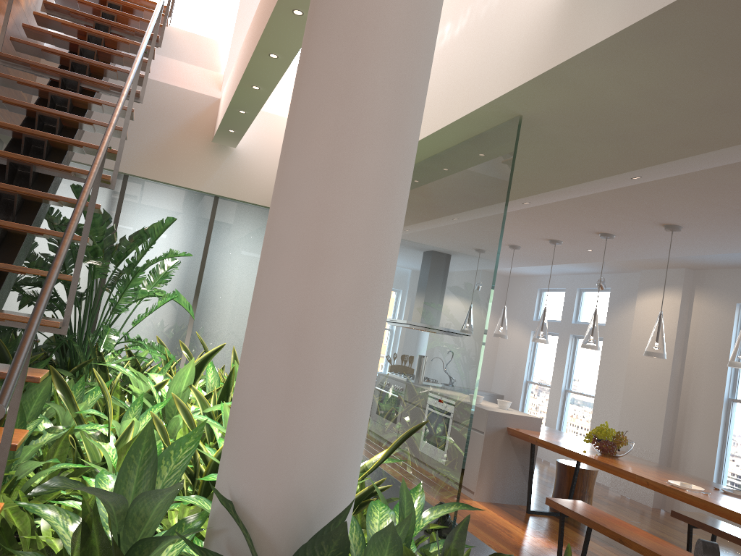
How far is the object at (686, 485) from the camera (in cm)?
427.3
